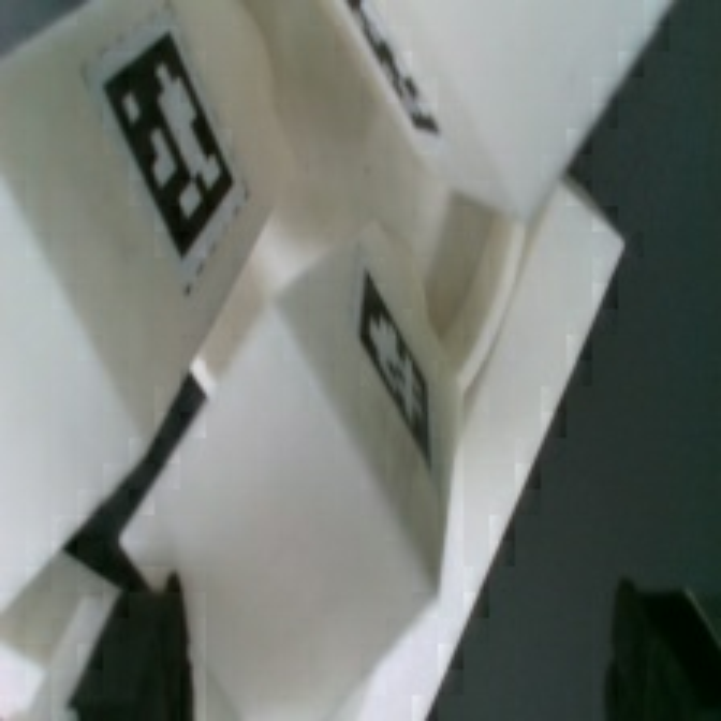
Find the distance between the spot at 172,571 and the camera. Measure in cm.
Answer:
7.8
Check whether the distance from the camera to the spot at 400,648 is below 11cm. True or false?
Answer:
false
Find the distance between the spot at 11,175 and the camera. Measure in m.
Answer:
0.069
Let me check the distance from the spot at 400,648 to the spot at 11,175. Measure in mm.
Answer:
131
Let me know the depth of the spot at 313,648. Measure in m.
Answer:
0.081
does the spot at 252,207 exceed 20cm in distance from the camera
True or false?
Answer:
false
